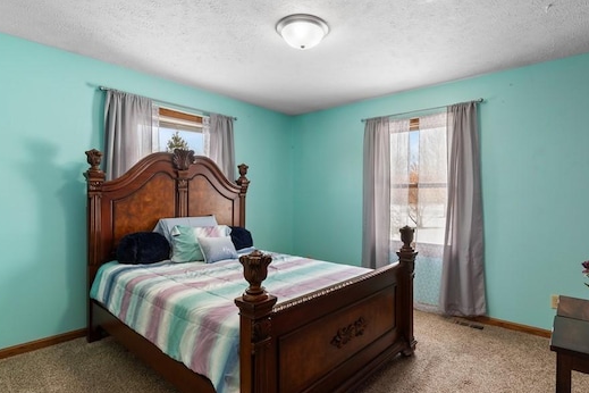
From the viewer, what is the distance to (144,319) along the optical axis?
7.13 ft

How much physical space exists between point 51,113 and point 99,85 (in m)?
0.48

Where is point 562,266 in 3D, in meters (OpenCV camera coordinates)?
(2.42, 0.63, 2.79)

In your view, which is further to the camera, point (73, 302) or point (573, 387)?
point (73, 302)

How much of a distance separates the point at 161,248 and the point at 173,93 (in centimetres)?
173

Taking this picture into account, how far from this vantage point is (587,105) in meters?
2.66

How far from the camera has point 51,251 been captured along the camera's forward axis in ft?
9.51

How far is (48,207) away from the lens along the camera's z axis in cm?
287

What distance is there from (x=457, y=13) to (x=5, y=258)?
3838 millimetres

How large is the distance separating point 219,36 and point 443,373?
3.05 meters

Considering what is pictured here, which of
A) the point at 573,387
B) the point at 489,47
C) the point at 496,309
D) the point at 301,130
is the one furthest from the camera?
the point at 301,130

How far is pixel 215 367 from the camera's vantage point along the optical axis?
5.25 feet

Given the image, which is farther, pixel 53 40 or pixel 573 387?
pixel 53 40

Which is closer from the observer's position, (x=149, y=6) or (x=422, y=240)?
(x=149, y=6)

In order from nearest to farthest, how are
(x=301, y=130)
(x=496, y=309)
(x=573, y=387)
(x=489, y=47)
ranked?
1. (x=573, y=387)
2. (x=489, y=47)
3. (x=496, y=309)
4. (x=301, y=130)

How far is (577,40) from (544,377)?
2.59m

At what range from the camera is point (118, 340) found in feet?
8.54

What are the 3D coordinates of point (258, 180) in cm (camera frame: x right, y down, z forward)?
(-49, -23, 454)

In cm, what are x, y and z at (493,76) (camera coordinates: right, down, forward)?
(202, -121, 317)

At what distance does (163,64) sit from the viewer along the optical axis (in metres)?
3.14

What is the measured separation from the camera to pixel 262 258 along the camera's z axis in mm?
1490

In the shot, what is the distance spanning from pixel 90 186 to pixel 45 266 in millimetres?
767

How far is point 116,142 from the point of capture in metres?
3.18
